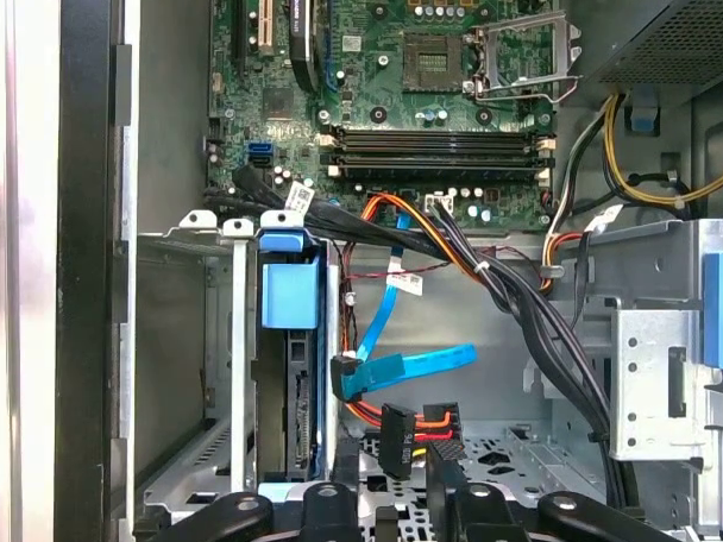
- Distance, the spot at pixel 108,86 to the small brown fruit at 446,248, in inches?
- Not visible.
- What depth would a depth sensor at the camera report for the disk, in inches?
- Around 7.7 in.
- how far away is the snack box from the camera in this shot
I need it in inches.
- Not in the image.
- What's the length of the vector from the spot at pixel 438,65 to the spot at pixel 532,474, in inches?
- Around 10.8 in.
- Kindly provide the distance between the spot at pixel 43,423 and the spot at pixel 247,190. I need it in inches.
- Around 9.6 in.
